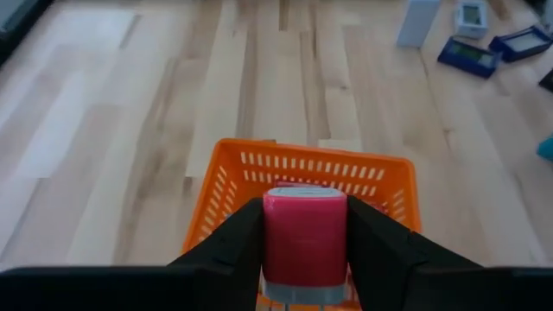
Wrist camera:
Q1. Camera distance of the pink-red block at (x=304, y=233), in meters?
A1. about 0.087 m

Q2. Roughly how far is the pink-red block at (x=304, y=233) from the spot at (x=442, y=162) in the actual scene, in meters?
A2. about 0.240 m

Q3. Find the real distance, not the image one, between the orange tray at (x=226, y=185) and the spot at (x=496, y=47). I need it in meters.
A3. about 0.371 m

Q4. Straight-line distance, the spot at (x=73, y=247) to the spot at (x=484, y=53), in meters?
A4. about 0.479 m

